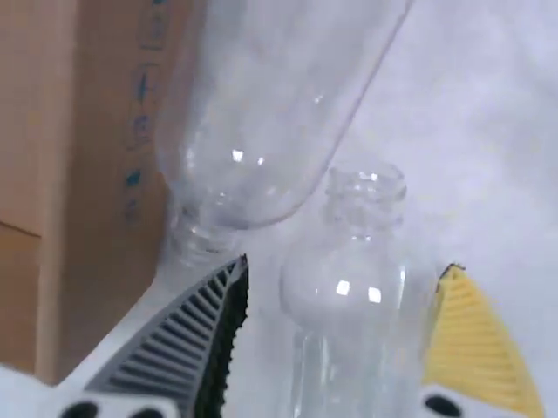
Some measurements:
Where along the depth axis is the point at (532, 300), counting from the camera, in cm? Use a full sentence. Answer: The distance from the camera to the point at (532, 300) is 13 centimetres.
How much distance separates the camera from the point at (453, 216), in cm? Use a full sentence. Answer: The camera sees the point at (453, 216) at a depth of 12 centimetres.
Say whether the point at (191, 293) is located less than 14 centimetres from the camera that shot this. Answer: Yes.
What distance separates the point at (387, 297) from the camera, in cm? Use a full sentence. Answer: The z-distance from the camera to the point at (387, 297) is 14 centimetres.
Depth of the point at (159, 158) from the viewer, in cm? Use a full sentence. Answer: Looking through the camera, the point at (159, 158) is about 12 centimetres away.
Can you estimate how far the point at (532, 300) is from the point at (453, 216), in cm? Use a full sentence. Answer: Taking depth into account, the point at (453, 216) and the point at (532, 300) are 4 centimetres apart.
